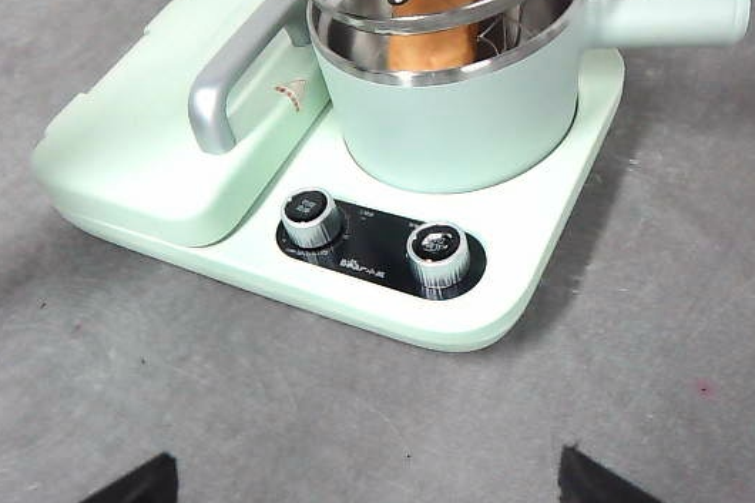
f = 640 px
wrist cam says up or down from the gripper axis for the tan-brown potato at (429, 43)?
Head up to aim at the tan-brown potato at (429, 43).
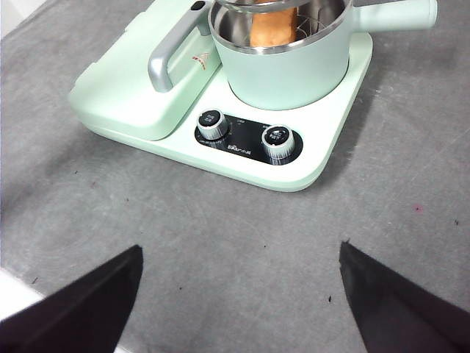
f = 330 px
wrist cam says up or down from the gripper axis for the potato at (273, 26)?
Head up to aim at the potato at (273, 26).
